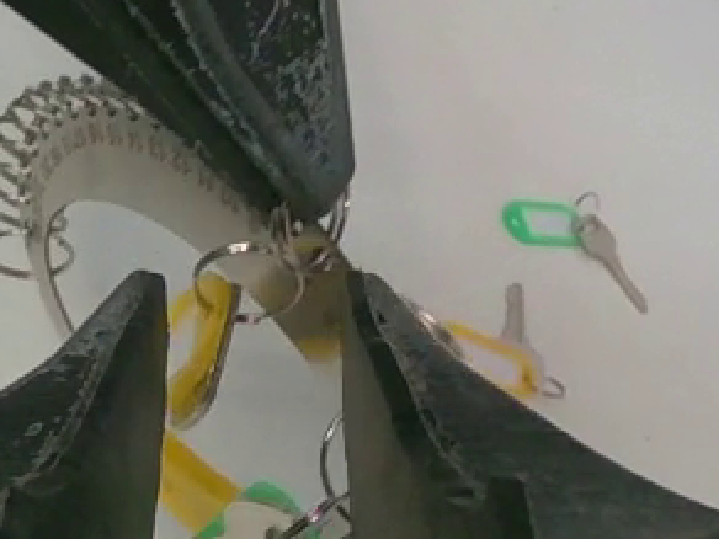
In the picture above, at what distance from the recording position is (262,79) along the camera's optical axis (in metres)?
0.146

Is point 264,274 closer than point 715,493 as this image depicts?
Yes

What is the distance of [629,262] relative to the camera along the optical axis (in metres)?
0.526

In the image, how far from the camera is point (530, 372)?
44.5 centimetres

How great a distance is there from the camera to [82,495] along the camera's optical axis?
76mm

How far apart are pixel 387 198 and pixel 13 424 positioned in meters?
0.380

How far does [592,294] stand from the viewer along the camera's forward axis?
0.500m

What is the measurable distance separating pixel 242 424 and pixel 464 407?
0.274m

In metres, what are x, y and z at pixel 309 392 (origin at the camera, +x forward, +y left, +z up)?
(0.388, 0.019, -0.044)

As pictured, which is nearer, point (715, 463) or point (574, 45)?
point (715, 463)

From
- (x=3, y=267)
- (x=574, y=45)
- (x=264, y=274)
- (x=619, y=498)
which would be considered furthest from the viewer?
(x=574, y=45)

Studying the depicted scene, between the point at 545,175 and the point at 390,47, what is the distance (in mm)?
99

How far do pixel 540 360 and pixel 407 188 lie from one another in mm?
93

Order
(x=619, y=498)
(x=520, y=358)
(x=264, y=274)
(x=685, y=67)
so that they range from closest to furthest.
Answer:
(x=619, y=498), (x=264, y=274), (x=520, y=358), (x=685, y=67)

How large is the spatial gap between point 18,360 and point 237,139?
215 mm

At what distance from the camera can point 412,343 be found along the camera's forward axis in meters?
0.116

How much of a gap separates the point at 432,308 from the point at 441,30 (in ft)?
0.598

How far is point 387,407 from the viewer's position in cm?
9.8

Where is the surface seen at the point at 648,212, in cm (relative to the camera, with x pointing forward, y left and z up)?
(55.8, -14.7, 3.0)

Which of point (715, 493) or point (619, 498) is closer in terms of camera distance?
point (619, 498)

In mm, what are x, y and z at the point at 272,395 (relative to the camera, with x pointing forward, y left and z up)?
(378, 32, -44)

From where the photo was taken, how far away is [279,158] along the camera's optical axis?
0.148m

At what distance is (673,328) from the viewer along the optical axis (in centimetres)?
51.4
